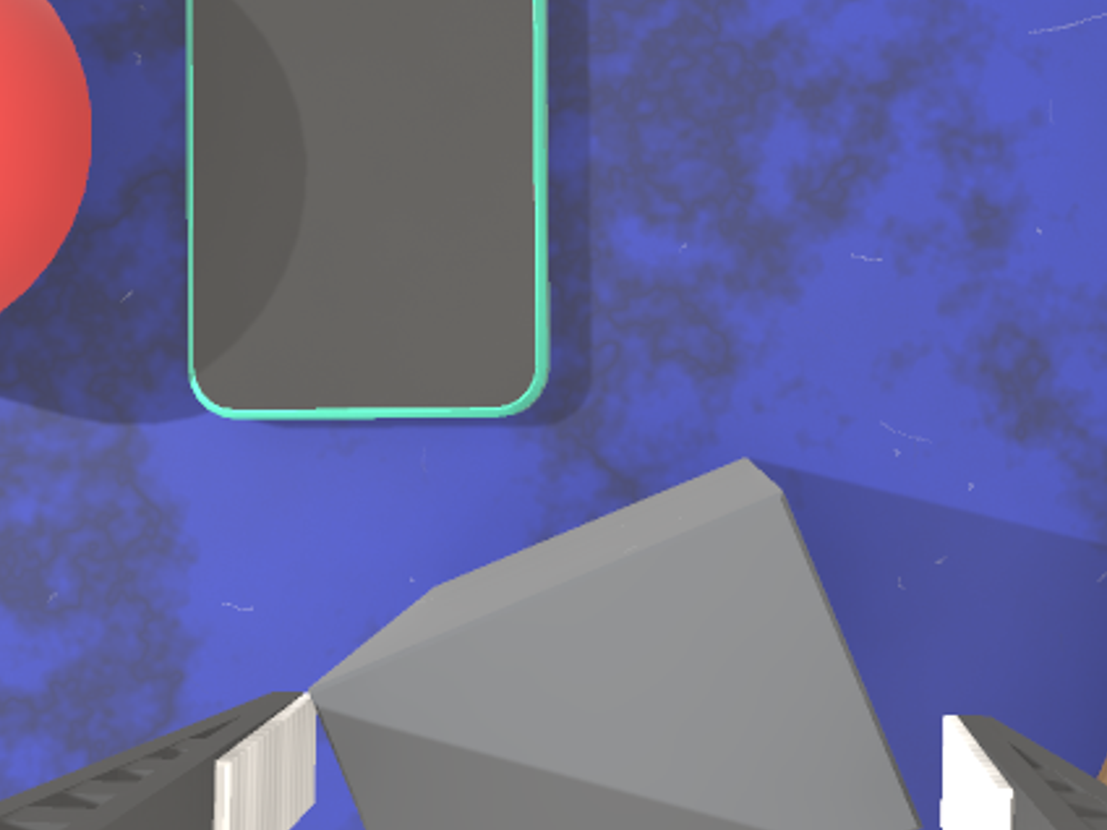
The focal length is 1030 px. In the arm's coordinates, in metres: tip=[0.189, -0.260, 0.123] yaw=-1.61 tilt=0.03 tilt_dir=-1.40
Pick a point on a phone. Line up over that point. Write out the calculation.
Phone: pixel (366, 87)
Going straight down, the gripper lands at: (642, 635)
Error right in the image ≈ -0.059 m
Error up in the image ≈ 0.112 m
Image right, in the arm's axes = (cos(yaw), sin(yaw)) = (cos(-1.61), sin(-1.61)) = (-0.039, -0.999)
Image up, in the arm's axes = (-sin(yaw), cos(yaw)) = (0.999, -0.039)
Move = error right * image right + error up * image up = -0.059 * (-0.039, -0.999) + 0.112 * (0.999, -0.039) = (0.114, 0.055) m
Goal = tip + move = (0.189, -0.260) + (0.114, 0.055) = (0.303, -0.205) m
Distance to move = sqrt(0.114^2 + 0.055^2) = 0.127 m
Lined up before moving (within 0.02 m)? 0.127 >= 0.02, so no
